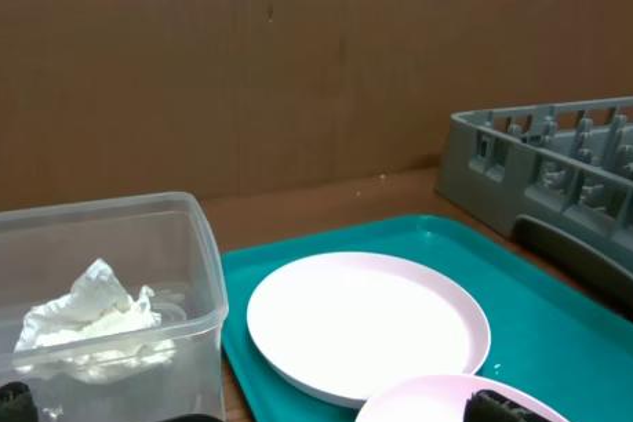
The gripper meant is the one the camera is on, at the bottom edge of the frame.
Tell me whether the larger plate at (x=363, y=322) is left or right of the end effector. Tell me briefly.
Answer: Confirmed: right.
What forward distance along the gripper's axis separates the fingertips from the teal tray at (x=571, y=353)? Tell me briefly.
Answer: 19.7 centimeters or so.
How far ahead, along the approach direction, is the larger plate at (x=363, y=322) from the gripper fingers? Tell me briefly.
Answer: About 23.7 centimeters, forward only.
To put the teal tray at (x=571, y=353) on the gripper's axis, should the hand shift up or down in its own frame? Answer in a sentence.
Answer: The gripper should go down.
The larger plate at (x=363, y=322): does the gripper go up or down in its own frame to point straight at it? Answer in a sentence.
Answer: It's down.
